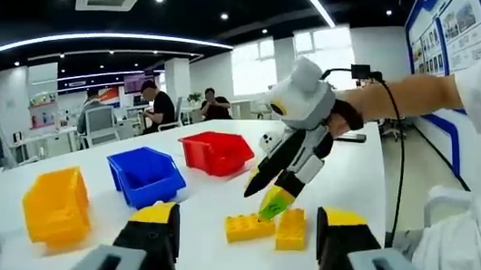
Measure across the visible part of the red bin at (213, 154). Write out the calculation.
True size ≈ 16.7 cm
Opposite edges: (186, 161), (247, 145)
Size in pixels = √((247 - 186)² + (161 - 145)²) = 63 px
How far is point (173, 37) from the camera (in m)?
4.03
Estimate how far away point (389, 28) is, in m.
3.27
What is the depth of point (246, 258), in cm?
17.8
